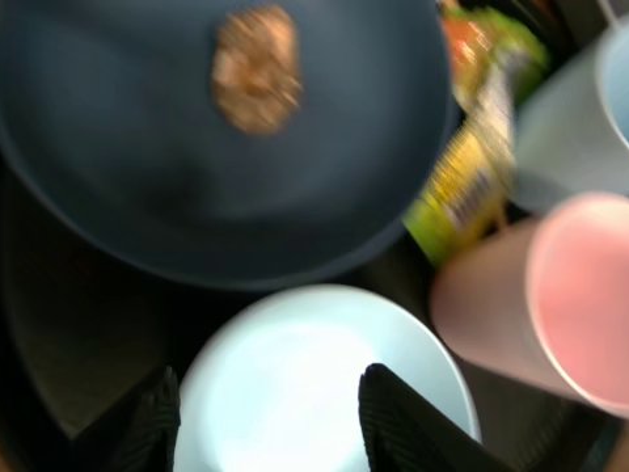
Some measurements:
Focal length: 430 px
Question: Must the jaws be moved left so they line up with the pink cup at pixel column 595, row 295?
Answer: no

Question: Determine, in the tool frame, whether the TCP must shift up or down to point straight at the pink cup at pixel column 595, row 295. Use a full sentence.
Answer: In the gripper's own frame, pointing straight at the pink cup at pixel column 595, row 295 requires the gripper to move down.

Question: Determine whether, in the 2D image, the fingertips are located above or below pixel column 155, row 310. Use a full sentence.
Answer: The fingertips appear below pixel column 155, row 310 in the 2D image.

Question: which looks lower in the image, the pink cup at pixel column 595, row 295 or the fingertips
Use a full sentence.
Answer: The fingertips are lower in the image.

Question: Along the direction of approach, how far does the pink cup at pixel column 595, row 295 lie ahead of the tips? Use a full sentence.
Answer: The axial distance from the jaws to the pink cup at pixel column 595, row 295 is 7.4 cm.

